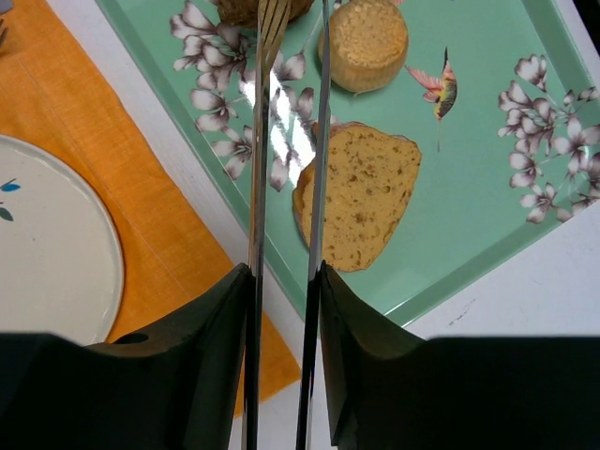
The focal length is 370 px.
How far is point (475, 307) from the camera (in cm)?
32.9
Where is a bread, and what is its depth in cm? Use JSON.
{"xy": [367, 28], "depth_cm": 25.5}
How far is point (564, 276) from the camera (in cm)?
33.5
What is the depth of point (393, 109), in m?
0.30
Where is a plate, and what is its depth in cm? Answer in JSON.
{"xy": [61, 260], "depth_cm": 28.2}
